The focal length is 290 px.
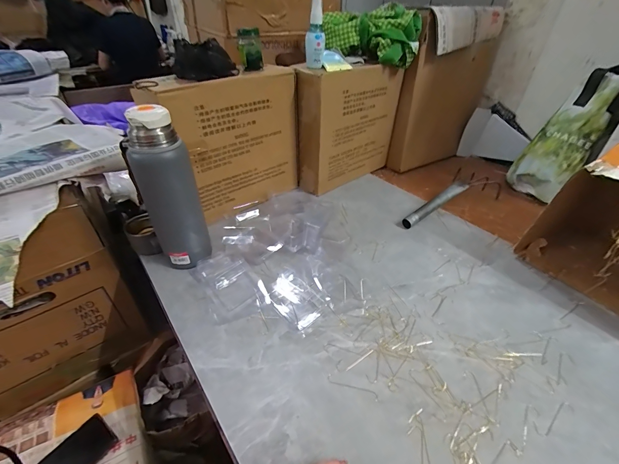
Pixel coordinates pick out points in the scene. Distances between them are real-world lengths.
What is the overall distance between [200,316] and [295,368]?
0.166m

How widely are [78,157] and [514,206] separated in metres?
0.932

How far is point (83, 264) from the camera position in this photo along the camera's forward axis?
57.7 centimetres

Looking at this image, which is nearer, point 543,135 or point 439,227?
point 439,227

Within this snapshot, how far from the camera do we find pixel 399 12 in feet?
2.070

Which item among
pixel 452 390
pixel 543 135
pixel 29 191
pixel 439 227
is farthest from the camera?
pixel 543 135

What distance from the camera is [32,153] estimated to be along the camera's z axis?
49.8 centimetres

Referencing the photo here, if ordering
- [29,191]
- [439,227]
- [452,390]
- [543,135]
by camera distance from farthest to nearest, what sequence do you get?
1. [543,135]
2. [439,227]
3. [29,191]
4. [452,390]

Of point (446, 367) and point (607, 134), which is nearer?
point (446, 367)

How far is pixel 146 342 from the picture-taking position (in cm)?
78.0

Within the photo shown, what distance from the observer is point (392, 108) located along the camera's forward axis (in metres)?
0.769

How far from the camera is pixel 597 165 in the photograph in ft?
1.414

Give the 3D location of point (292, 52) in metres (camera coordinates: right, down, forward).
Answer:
(-0.048, -0.493, 0.806)

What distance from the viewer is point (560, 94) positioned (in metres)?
0.791

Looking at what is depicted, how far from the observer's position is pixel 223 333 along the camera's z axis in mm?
428

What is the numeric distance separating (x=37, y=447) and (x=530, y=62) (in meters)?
1.431

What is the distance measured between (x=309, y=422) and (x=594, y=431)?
322 mm

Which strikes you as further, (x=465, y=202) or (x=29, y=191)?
(x=465, y=202)

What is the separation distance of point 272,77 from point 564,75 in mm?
770

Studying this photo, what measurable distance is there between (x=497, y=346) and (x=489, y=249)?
230 mm

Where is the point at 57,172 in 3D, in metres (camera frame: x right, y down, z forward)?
(-0.396, -0.094, 0.462)

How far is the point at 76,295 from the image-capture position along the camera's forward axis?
1.965ft

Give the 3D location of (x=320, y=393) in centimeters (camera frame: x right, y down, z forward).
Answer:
(1.4, 19.8, 35.9)
